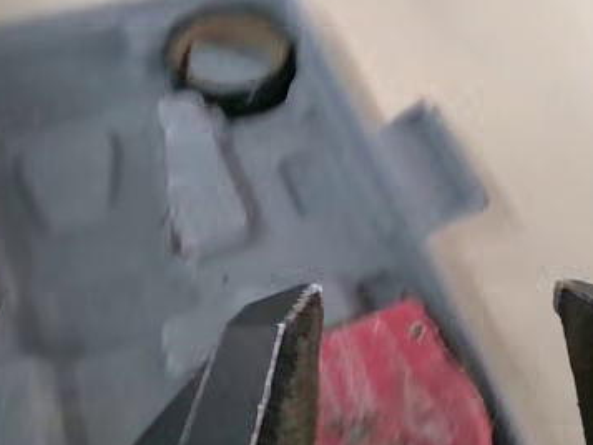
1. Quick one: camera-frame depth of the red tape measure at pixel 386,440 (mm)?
approx. 142 millimeters
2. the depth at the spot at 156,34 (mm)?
approx. 226 millimeters
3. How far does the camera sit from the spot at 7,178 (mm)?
approx. 208 millimeters
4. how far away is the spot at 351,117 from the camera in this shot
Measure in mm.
approx. 203 millimeters
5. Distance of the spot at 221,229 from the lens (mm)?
approx. 192 millimeters
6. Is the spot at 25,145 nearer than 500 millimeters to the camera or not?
yes
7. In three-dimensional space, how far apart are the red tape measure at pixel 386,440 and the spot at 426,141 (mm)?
approx. 97 millimeters
